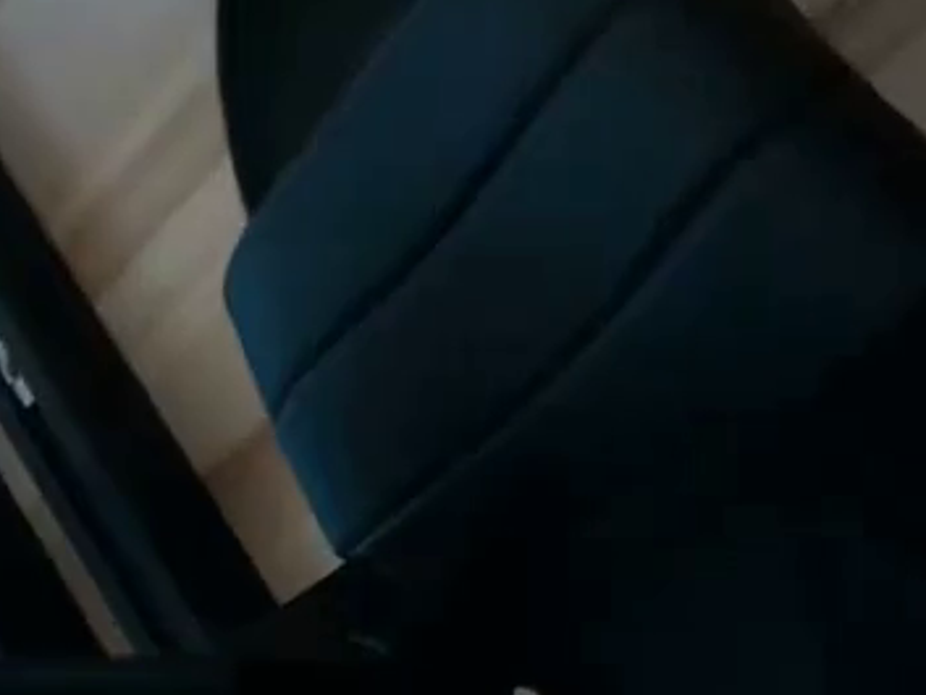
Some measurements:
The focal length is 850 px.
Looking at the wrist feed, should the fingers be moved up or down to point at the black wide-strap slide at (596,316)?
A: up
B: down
A

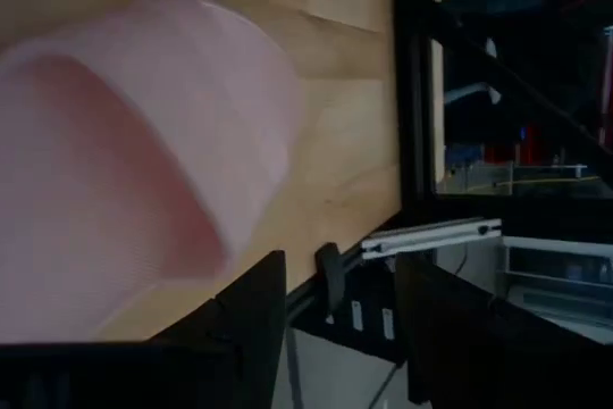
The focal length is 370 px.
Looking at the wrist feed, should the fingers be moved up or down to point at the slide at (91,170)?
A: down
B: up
B

